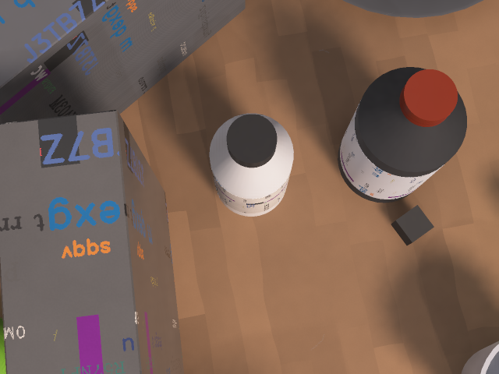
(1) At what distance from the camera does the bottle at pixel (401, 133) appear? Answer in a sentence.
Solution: From the viewpoint of this photo, the bottle at pixel (401, 133) is 449 millimetres away.
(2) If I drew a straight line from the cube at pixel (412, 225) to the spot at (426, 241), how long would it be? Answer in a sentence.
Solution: From the cube at pixel (412, 225) to the spot at (426, 241) it is 26 millimetres.
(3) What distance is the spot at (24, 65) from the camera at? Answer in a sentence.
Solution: As far as I can tell, the spot at (24, 65) is 422 millimetres from the camera.
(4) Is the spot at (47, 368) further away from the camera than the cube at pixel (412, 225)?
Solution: no
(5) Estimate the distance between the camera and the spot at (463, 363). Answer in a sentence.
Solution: The estimated depth of the spot at (463, 363) from the camera is 553 millimetres.
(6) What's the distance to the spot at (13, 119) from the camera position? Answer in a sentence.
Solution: The spot at (13, 119) sits 462 millimetres from the camera.
